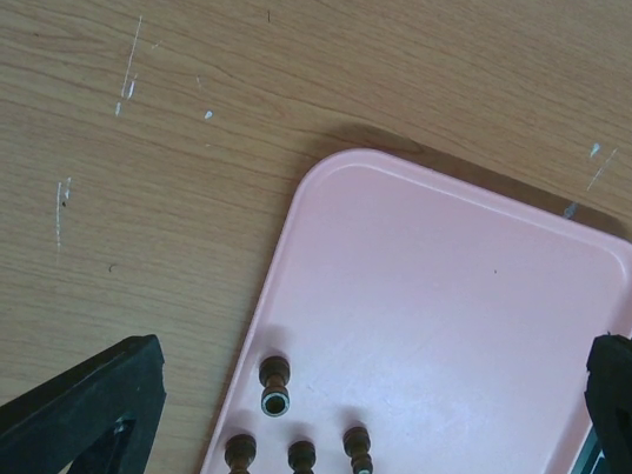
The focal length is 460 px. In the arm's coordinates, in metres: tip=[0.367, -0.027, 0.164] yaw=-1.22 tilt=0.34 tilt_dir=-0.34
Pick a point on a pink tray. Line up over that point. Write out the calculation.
Pink tray: pixel (436, 308)
Where the gripper would land: (313, 217)
Error right in the picture ~ 0.068 m
Error up in the picture ~ -0.057 m
Picture right, in the arm's axes = (cos(yaw), sin(yaw)) = (cos(-1.22), sin(-1.22)) = (0.344, -0.939)
Picture up, in the arm's axes = (-sin(yaw), cos(yaw)) = (0.939, 0.344)
Move = error right * picture right + error up * picture up = 0.068 * (0.344, -0.939) + (-0.057) * (0.939, 0.344) = (-0.030, -0.083) m
Target = tip + move = (0.367, -0.027) + (-0.030, -0.083) = (0.337, -0.110) m
Distance to move = sqrt((-0.030)**2 + (-0.083)**2) = 0.088 m
Lined up to begin with (within 0.02 m)? 0.088 >= 0.02, so no
